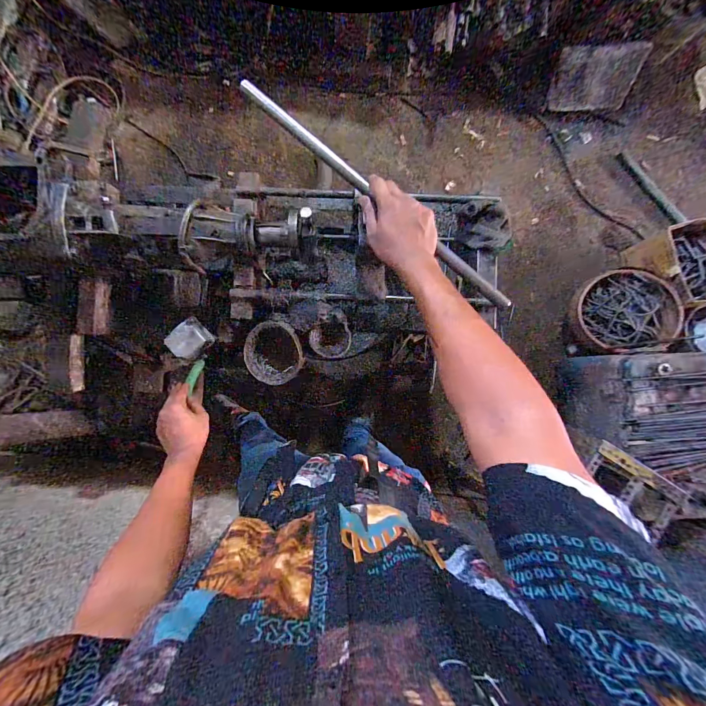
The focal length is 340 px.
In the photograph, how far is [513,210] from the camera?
4.887 ft

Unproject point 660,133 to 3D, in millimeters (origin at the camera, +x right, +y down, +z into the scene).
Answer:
(1364, -975, 1501)

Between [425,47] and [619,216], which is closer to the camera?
[425,47]

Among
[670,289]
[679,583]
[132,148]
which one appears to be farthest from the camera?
[132,148]

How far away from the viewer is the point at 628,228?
1405 mm

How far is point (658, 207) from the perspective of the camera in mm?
1448

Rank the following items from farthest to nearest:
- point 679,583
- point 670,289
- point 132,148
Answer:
1. point 132,148
2. point 670,289
3. point 679,583

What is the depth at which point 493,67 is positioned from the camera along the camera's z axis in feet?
4.33

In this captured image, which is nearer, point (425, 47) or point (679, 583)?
point (679, 583)

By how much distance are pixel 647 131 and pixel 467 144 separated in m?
0.78

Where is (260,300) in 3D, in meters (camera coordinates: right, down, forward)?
(-0.182, -0.103, 0.665)

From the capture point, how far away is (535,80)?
135.7cm

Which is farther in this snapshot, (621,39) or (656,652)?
(621,39)

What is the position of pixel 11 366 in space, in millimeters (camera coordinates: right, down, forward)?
(-1376, 54, 1366)

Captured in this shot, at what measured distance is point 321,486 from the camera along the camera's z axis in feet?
1.55

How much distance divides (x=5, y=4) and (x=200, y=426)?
1.87 meters

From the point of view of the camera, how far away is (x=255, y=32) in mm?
1282

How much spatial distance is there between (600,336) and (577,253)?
15.02 inches

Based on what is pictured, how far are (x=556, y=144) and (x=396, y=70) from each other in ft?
2.42

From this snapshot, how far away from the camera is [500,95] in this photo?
1.38 meters

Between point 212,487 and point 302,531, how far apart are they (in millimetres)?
1095

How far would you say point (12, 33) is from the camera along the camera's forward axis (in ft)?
4.19

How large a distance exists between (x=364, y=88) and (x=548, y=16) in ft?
2.24
